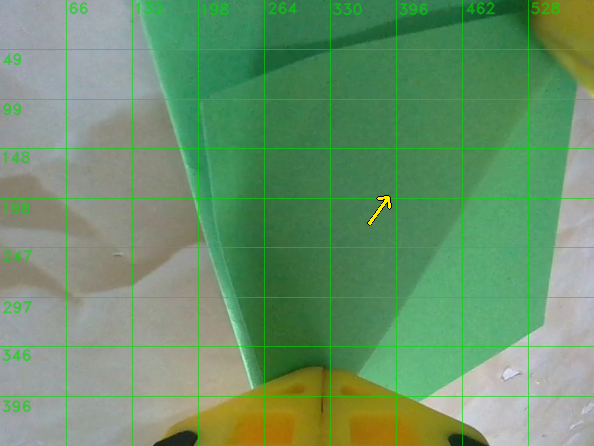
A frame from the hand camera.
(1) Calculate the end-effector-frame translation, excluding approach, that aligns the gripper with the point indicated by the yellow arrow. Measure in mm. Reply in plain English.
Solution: Move the gripper 13 millimeters to the right and 43 millimeters up.
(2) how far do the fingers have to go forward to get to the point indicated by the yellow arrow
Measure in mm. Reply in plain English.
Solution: Close to 10 millimeters.
